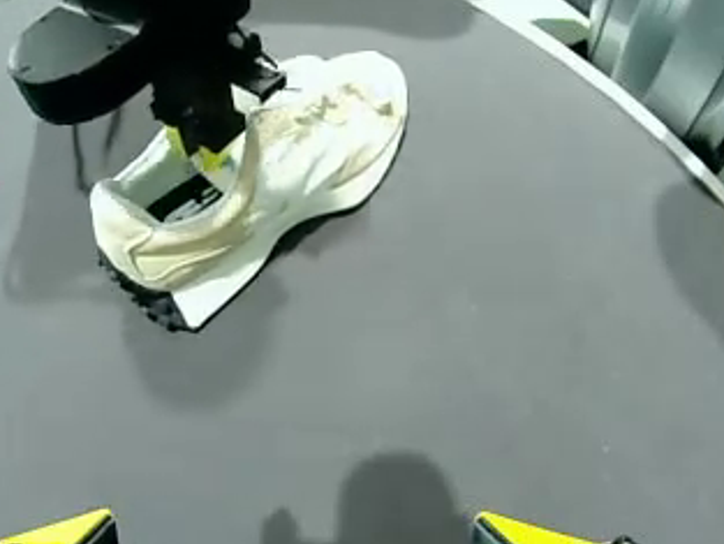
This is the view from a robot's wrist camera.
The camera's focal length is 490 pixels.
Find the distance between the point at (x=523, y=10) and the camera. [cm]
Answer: Roughly 94.5 cm
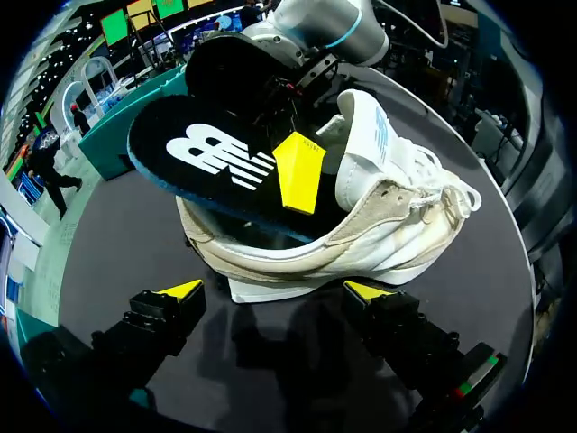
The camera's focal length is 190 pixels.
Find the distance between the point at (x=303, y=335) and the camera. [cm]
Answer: Roughly 14.4 cm
